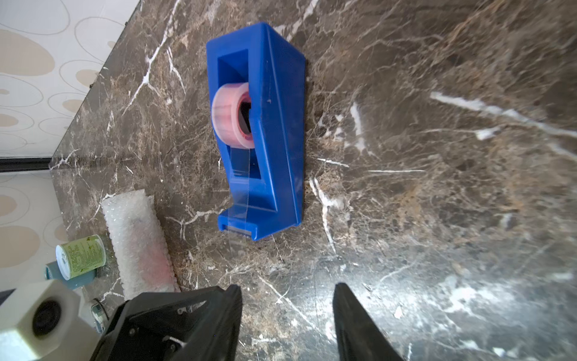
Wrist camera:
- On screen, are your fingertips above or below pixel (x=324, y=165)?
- Below.
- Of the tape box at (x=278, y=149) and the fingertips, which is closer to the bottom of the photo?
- The fingertips.
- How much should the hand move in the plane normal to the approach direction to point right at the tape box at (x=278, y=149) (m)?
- 0.008 metres left / 0.036 metres up.
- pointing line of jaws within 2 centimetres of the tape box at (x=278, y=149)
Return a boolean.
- False
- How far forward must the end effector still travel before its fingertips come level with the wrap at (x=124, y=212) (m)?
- 0.186 metres.
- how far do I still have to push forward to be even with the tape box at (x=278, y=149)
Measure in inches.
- 3.5 inches.
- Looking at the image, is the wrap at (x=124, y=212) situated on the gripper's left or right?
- Left.
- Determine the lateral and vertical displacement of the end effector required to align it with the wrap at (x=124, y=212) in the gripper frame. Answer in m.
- 0.248 metres left / 0.090 metres down.
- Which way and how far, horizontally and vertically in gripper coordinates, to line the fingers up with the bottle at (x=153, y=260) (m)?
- 0.209 metres left / 0.155 metres down.
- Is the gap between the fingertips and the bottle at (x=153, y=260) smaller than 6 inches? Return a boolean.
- False
